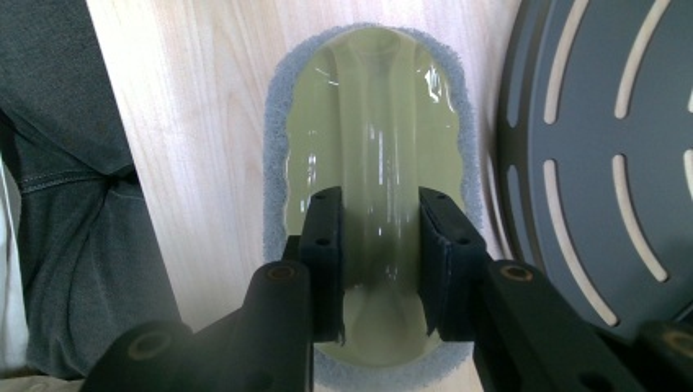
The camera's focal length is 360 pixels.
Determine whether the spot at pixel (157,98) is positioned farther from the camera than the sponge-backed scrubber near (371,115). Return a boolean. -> True
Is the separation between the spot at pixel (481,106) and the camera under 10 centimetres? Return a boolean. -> False
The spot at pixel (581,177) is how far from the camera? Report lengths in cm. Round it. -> 21 centimetres
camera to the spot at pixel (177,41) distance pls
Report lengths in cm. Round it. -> 21 centimetres
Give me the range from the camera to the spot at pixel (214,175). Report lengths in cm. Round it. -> 22 centimetres
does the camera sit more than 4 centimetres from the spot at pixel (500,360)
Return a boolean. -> True
